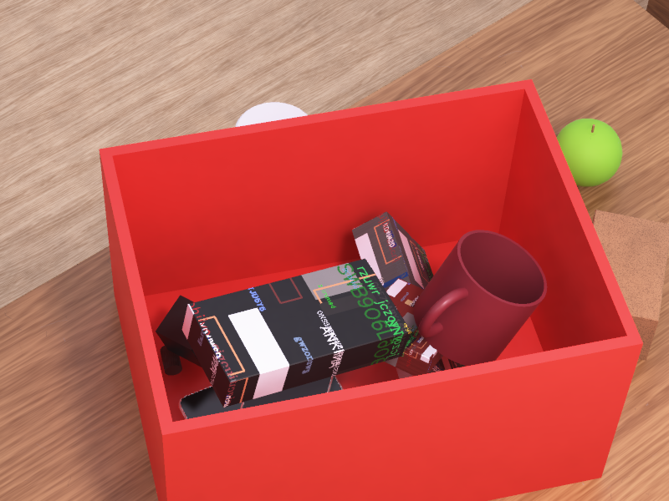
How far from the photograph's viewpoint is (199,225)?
168.0 cm

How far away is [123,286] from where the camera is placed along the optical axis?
5.169 ft

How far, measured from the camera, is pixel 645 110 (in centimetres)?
192.3

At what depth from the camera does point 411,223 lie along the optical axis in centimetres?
176.1

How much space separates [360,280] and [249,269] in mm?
230

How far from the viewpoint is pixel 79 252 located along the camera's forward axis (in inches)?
107.22

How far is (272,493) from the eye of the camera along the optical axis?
1519 mm

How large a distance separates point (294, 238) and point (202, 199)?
0.398ft

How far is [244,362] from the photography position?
1466mm

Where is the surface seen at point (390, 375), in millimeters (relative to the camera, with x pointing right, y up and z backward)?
(53, -119, -1703)

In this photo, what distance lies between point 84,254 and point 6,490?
1.128m

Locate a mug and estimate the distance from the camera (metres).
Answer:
(472, 310), 1.524 metres

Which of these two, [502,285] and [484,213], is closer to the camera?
[502,285]

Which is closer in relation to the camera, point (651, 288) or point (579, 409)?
point (579, 409)

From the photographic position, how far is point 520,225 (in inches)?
68.03

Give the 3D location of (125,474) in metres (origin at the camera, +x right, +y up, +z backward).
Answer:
(-0.191, -0.204, -1.631)

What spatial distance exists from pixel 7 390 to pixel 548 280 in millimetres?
516
